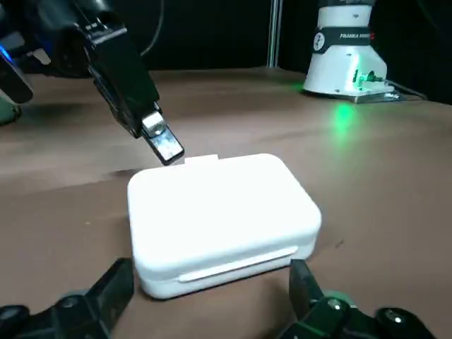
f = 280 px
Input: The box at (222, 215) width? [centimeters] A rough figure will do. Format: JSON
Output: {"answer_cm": 10}
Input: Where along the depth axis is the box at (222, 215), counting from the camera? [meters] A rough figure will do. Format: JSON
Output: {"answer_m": 0.15}
